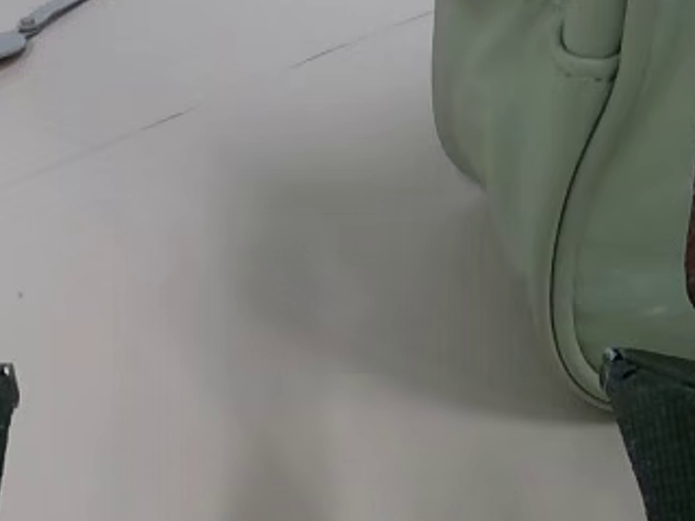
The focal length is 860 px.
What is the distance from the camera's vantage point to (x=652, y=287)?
0.558 feet

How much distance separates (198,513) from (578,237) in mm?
90

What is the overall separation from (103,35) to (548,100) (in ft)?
0.832

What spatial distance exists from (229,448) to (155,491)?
19 mm

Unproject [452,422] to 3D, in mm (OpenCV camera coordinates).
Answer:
(22, 35, 187)

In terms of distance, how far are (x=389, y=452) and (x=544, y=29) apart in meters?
0.087

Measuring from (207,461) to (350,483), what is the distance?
31 millimetres

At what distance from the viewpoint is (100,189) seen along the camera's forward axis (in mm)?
262

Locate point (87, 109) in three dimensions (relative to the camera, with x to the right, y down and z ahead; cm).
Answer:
(-9.4, -5.5, 30.6)

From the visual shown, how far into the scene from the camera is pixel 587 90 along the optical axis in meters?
0.149

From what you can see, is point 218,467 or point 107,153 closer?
point 218,467

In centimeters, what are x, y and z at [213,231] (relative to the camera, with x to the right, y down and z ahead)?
(-3.8, -0.8, 24.1)

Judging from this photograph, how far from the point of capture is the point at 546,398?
192 millimetres

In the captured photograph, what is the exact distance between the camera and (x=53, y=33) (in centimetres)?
36.3

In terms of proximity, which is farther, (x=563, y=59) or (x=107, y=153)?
(x=107, y=153)

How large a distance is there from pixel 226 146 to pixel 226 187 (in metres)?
0.026

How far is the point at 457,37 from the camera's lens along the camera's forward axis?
187 millimetres

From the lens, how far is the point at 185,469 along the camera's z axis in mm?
178

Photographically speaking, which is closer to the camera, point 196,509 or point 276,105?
point 196,509

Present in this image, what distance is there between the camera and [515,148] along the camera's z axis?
0.169 metres

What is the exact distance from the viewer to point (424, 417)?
0.188 m
